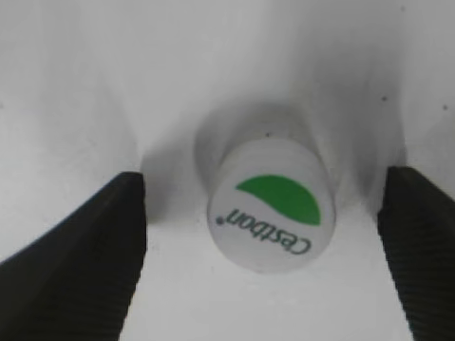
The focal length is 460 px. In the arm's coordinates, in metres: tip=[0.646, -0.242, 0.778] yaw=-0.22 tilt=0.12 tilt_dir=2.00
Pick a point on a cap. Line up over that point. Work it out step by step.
Cap: pixel (268, 204)
Spot straight below the gripper: (267, 206)
Gap right in the picture: about 0.001 m
Gap up in the picture: about 0.015 m
Picture right, in the arm's axes = (cos(yaw), sin(yaw)) = (cos(-0.22), sin(-0.22)) = (0.976, -0.218)
Picture up, in the arm's axes = (-sin(yaw), cos(yaw)) = (0.218, 0.976)
Move = gap right * picture right + gap up * picture up = 0.001 * (0.976, -0.218) + 0.015 * (0.218, 0.976) = (0.004, 0.014) m
Goal = tip + move = (0.646, -0.242) + (0.004, 0.014) = (0.650, -0.228) m
Distance to move = sqrt(0.004^2 + 0.014^2) = 0.015 m
Lined up before moving (within 0.02 m)? 0.015 < 0.02, so yes
